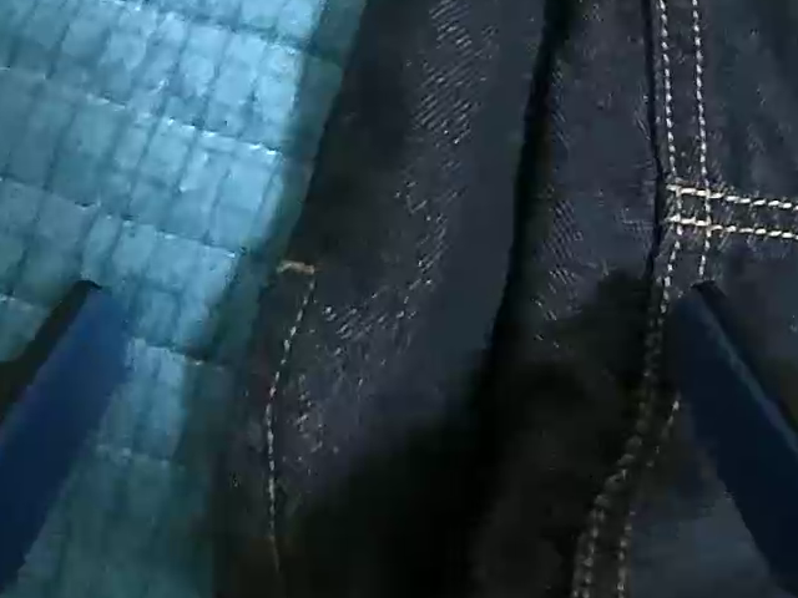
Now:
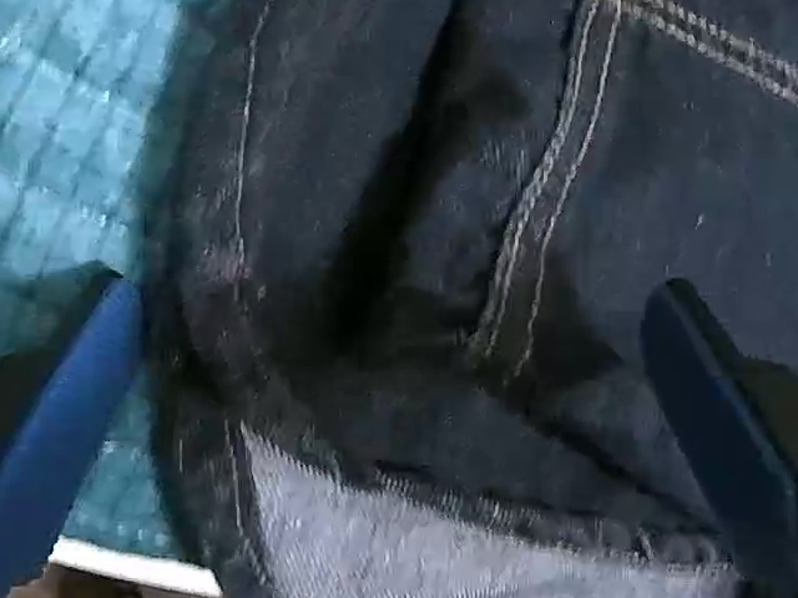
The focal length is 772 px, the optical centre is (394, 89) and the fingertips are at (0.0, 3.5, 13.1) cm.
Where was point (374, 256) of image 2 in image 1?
[430, 573]
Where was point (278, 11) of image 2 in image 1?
[289, 379]
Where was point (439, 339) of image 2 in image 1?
out of view
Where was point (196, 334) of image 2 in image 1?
out of view
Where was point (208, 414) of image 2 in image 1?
out of view
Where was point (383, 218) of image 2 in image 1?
[435, 536]
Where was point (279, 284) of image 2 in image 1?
out of view
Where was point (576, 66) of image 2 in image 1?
[657, 328]
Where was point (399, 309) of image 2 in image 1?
out of view
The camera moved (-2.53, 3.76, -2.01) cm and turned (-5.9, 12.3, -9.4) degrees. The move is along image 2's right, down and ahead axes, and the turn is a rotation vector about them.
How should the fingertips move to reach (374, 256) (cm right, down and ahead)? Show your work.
Match in image 1: (430, 573)
Lens distortion: too large to triangulate
Depth by eye ≈ 13.1 cm
Right of the camera = (x − centre x) × depth ÷ focal length = (374 − 394) × 13.1 ÷ 772 = -0.3 cm
Down from the camera = (y − centre y) × depth ÷ focal length = (256 − 89) × 13.1 ÷ 772 = 2.8 cm
From the fingertips = (right, down, depth) − fingertips = (-0.3, 2.8, 13.1) − (0.0, 3.5, 13.1) = (-0.3, -0.7, 0.0) cm
Is that point where the fingertips would close? yes
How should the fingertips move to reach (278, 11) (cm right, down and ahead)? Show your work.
Match in image 1: (289, 379)
Lens distortion: significant, but it mostly cancels in the depth
Corrected for the turn = (289, 379) rotated by (5.9, -12.3, 9.4) degrees = (77, 271)
Parallax in y = 271 − 11 = 260 px
Pixels from centre = 271 − 89 = 182 px
Depth = (focal length × move down − pixels from centre × move ahead) ÷ parallax = (772 × 3.76 − 182 × (-2.01)) ÷ 260 = (2902.72 − (-365.82)) ÷ 260 = 3268.54 ÷ 260 = 12.6 cm
Right of the camera = (x − centre x) × depth ÷ focal length = (278 − 394) × 12.6 ÷ 772 = -1.9 cm
Down from the camera = (y − centre y) × depth ÷ focal length = (11 − 89) × 12.6 ÷ 772 = -1.3 cm
From the fingertips = (right, down, depth) − fingertips = (-1.9, -1.3, 12.6) − (0.0, 3.5, 13.1) = (-1.9, -4.8, -0.5) cm
Is that point where the fingertips would close? no
